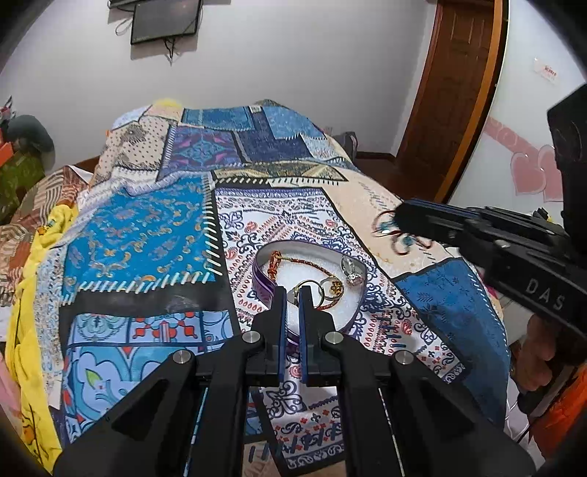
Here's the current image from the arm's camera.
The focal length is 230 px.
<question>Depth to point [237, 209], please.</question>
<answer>268 mm</answer>
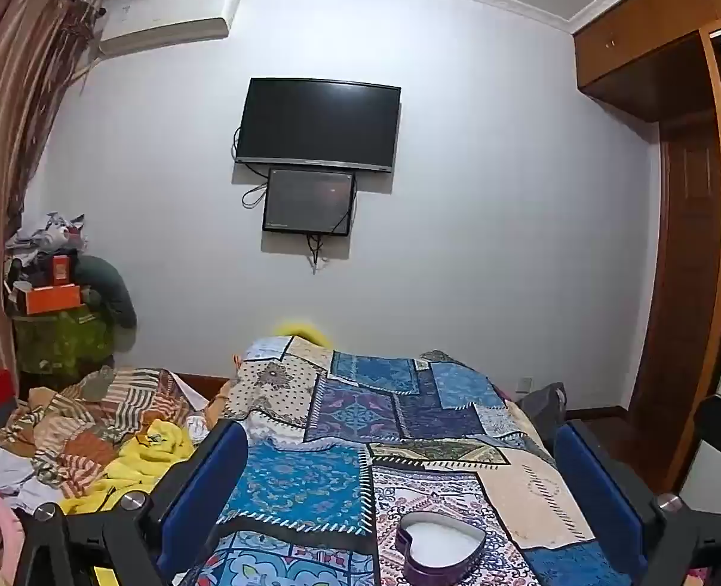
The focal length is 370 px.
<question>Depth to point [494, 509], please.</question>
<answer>418 mm</answer>
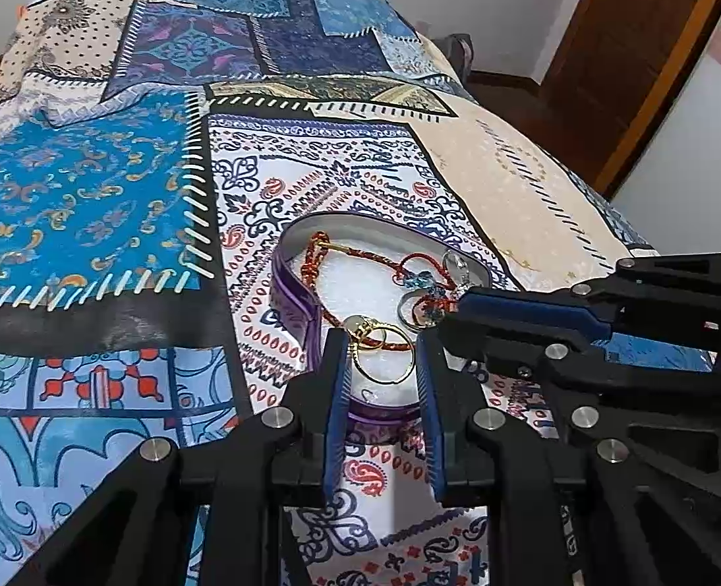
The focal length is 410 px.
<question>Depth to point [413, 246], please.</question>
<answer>194 mm</answer>
